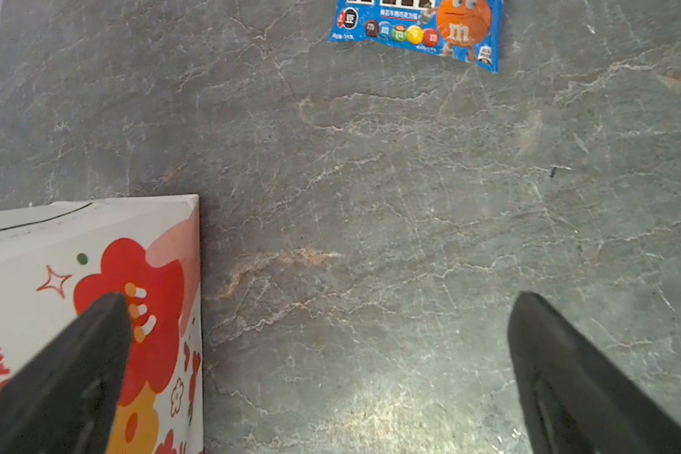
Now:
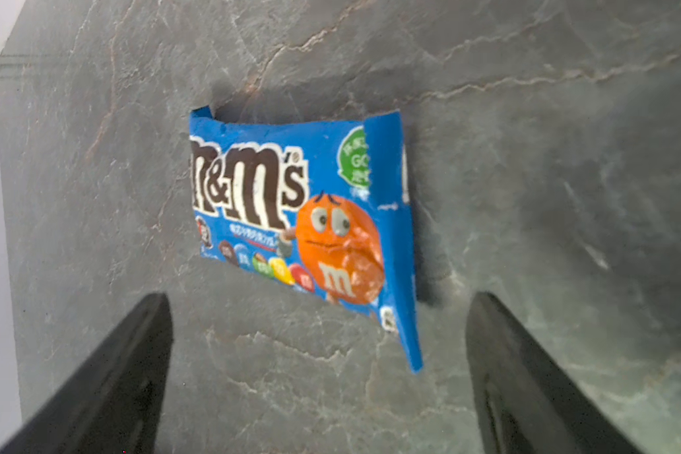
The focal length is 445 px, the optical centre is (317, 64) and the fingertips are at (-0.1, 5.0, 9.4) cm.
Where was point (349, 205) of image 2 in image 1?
out of view
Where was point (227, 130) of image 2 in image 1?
out of view
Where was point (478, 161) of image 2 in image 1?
out of view
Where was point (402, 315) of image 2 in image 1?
[494, 51]
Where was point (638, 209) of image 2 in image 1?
[613, 9]
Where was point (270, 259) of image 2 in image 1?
[408, 28]
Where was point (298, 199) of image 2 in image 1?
out of view
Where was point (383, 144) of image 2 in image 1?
out of view
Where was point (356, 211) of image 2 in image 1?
out of view
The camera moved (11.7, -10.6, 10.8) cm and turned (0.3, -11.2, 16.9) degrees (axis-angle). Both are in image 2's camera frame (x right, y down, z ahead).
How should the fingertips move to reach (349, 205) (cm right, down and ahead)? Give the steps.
In image 1: out of view, so can't triangulate
Estimated depth ≈ 12.7 cm
Right of the camera ≈ 0.9 cm
Down from the camera ≈ 3.8 cm
Offset = (right, down, depth) - fingertips = (0.9, 3.8, 12.7) - (-0.1, 5.0, 9.4) = (1.0, -1.2, 3.3) cm
Is that point where the fingertips would close? no
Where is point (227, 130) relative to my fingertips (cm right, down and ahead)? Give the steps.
In image 1: out of view, so can't triangulate
Estimated depth ≈ 17.8 cm
Right of the camera = (x - centre x) * depth / focal length = (227 - 317) * 17.8 / 445 = -3.6 cm
Down from the camera = (y - centre y) * depth / focal length = (130 - 64) * 17.8 / 445 = 2.6 cm
Offset = (right, down, depth) - fingertips = (-3.6, 2.6, 17.8) - (-0.1, 5.0, 9.4) = (-3.5, -2.4, 8.4) cm
Is that point where the fingertips would close? no
